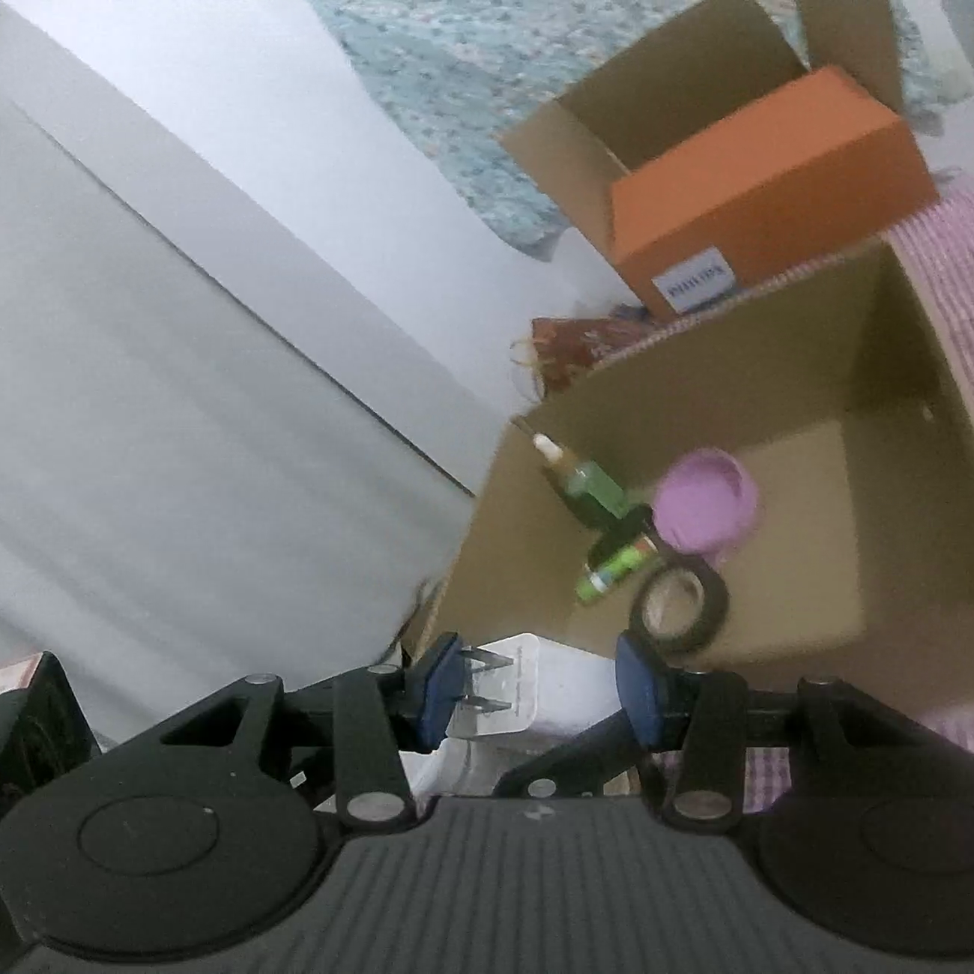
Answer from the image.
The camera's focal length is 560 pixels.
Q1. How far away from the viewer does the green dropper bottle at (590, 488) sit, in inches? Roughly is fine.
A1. 16

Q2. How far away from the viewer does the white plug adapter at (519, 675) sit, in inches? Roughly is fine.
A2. 5

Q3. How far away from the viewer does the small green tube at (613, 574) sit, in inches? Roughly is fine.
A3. 15

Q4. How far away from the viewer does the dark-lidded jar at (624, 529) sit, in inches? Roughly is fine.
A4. 16

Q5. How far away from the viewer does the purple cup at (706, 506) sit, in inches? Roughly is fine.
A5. 14

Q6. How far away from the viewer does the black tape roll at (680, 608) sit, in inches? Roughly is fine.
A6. 13

